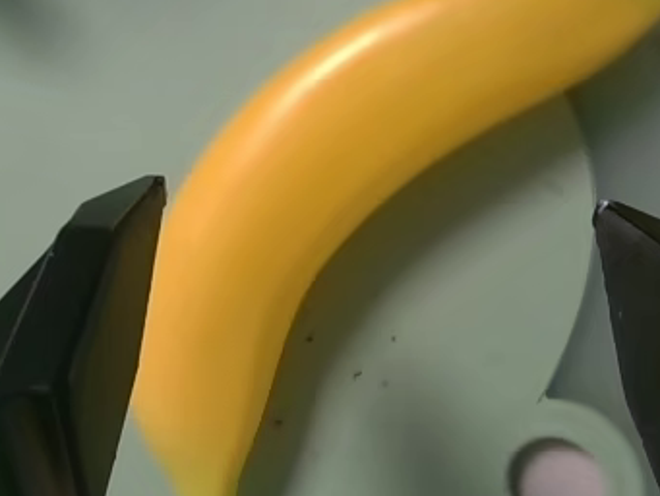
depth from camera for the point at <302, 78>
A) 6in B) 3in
A)

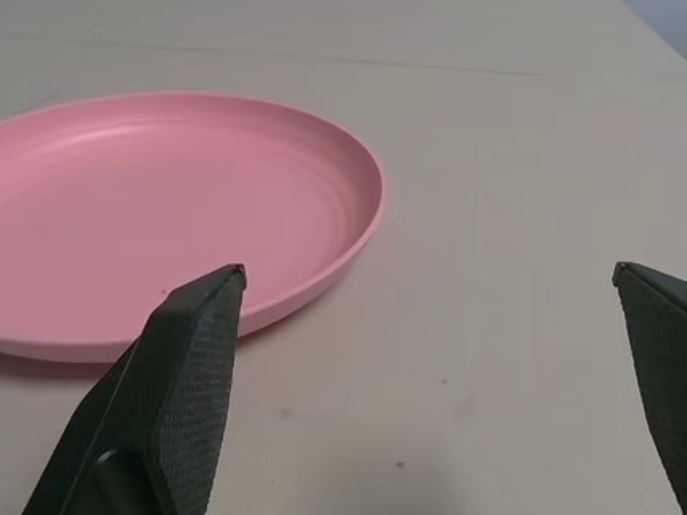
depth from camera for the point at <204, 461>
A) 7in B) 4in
B)

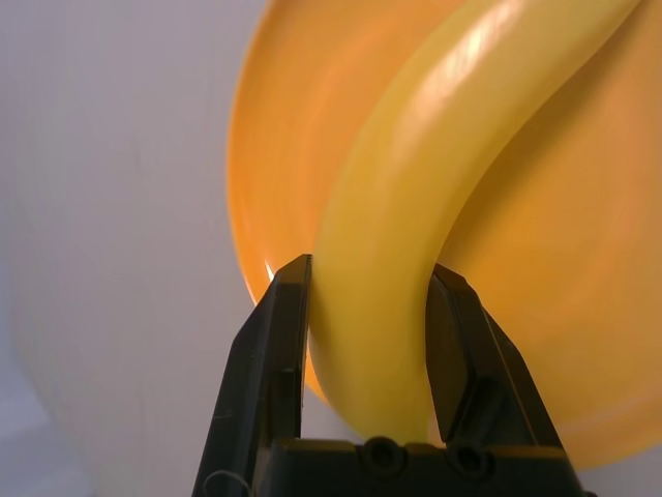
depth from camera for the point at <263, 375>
3in

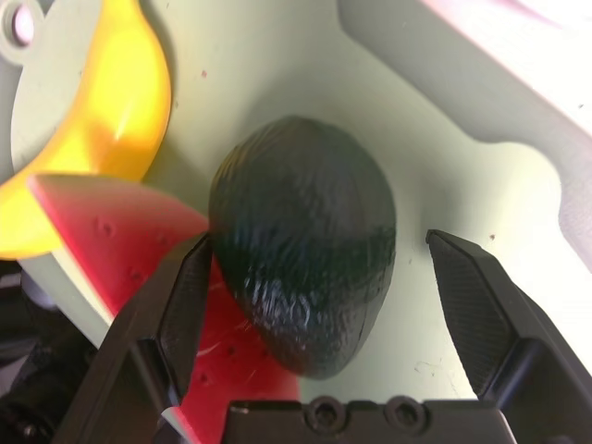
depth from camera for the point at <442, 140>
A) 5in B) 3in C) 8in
A)

